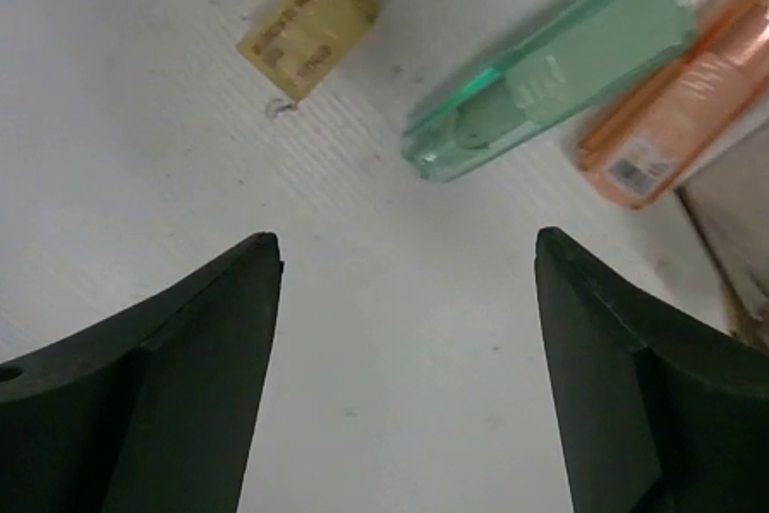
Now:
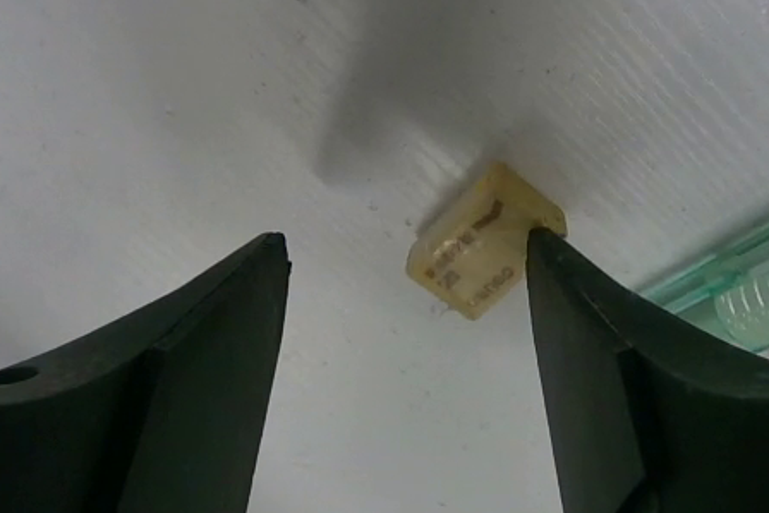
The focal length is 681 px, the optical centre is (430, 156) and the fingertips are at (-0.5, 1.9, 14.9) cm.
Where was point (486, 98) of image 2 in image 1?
out of view
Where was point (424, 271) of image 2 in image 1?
[252, 47]
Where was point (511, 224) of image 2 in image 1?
[330, 3]
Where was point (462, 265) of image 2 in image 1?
[286, 42]
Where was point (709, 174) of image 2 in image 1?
out of view
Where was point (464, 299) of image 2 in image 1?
[287, 76]
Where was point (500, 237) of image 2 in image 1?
[319, 15]
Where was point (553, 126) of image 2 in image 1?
out of view
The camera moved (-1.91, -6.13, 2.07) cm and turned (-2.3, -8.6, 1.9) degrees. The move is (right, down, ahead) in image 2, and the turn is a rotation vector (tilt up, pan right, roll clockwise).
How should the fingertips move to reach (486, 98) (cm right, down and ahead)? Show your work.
In image 1: out of view, so can't triangulate
Depth ≈ 15.0 cm
Right of the camera = (x - centre x) × depth / focal length = (486 - 430) × 15.0 / 681 = 1.2 cm
Down from the camera = (y - centre y) × depth / focal length = (98 - 156) × 15.0 / 681 = -1.3 cm
From the fingertips = (right, down, depth) - fingertips = (1.2, -1.3, 15.0) - (-0.5, 1.9, 14.9) = (1.7, -3.2, 0.1) cm
Between the fingers? no
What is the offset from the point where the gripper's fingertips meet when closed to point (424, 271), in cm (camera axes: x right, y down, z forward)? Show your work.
In image 1: (252, 47)
Lens distortion: small
Without the rotation = (252, 47) rotated by (2.3, 8.6, -1.9) degrees = (353, 26)
Parallax in y = 26 - 271 = -245 px
Pixels from centre = 26 - 156 = -130 px
Depth = (focal length × move down - pixels from centre × move ahead) / parallax = (681 × (-6.13) - (-130) × 2.07) / (-245) = (-4174.53 - (-269.1)) / (-245) = -3905.43 / (-245) = 15.9 cm
Right of the camera = (x - centre x) × depth / focal length = (424 - 430) × 15.9 / 681 = -0.1 cm
Down from the camera = (y - centre y) × depth / focal length = (271 - 156) × 15.9 / 681 = 2.7 cm
From the fingertips = (right, down, depth) - fingertips = (-0.1, 2.7, 15.9) - (-0.5, 1.9, 14.9) = (0.4, 0.8, 1.0) cm
Between the fingers? maybe
